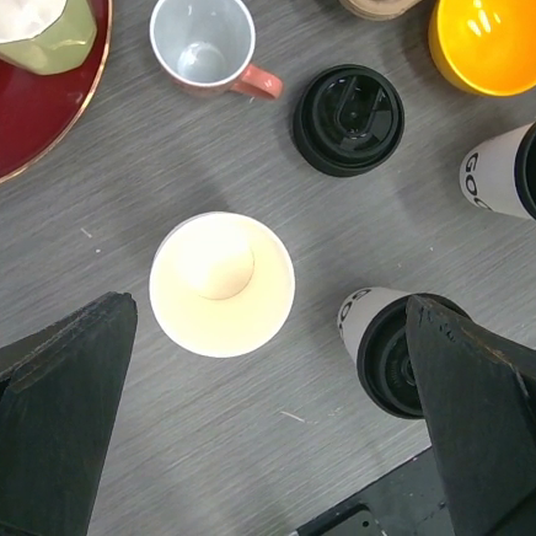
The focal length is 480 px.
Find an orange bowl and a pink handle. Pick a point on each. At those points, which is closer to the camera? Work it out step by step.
Orange bowl: pixel (498, 19), depth ≈ 41.2 cm
Pink handle: pixel (256, 81), depth ≈ 34.5 cm
Comparison: 34.5 < 41.2
Closer to the camera: pink handle
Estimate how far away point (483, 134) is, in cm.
44.8
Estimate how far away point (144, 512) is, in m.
0.429
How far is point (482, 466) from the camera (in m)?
0.095
